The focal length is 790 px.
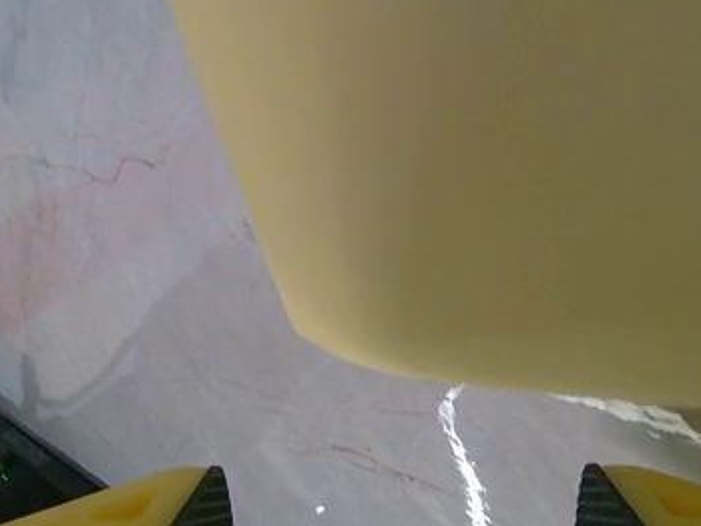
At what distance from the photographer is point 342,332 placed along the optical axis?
0.135m

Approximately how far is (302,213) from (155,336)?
88mm

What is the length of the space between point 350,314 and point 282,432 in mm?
56

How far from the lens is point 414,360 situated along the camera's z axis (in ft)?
0.408

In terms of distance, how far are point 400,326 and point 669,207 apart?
5.3cm

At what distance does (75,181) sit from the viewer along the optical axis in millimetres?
183

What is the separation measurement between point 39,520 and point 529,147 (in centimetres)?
6.2

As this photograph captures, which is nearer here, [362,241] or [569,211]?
[569,211]

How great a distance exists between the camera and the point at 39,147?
18.8 centimetres

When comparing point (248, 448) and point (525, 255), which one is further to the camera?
point (248, 448)

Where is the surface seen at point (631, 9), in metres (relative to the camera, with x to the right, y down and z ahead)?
(0.026, -0.023, 0.069)

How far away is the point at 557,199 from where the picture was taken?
0.087 metres

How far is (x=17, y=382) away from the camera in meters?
0.347

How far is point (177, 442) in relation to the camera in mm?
232

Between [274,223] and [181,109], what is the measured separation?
0.082 ft

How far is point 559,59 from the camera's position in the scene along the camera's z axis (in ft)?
0.253

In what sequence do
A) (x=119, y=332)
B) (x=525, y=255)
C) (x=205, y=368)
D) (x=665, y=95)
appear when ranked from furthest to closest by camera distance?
1. (x=119, y=332)
2. (x=205, y=368)
3. (x=525, y=255)
4. (x=665, y=95)

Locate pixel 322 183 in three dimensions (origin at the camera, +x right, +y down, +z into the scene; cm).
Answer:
(-0.4, -1.2, 11.6)

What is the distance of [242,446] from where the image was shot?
198mm

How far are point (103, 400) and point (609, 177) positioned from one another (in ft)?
0.722

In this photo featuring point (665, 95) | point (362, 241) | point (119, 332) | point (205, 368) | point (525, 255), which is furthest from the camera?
point (119, 332)

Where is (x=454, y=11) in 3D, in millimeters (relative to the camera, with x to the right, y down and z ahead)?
(11, -27, 83)

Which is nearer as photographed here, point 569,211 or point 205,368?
point 569,211
